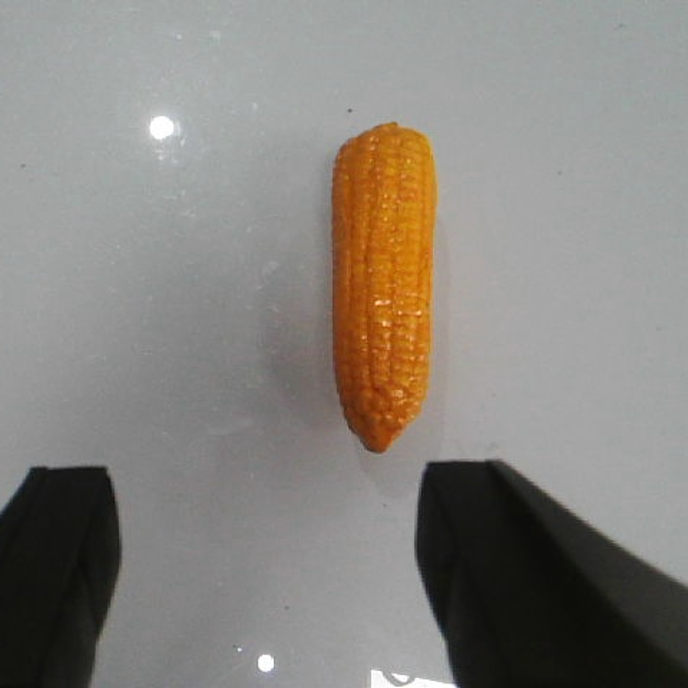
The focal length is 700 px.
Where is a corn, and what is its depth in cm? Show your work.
Location: (384, 182)
Endpoints: (384, 125), (384, 449)
Apparent span = 449 - 125 = 324 px
True span ~ 13.3 cm
Depth = focal length * true span / apparent span = 700 * 13.3 / 324 = 28.7 cm
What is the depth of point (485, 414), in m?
0.303
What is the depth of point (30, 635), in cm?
7.7
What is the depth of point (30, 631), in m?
0.078
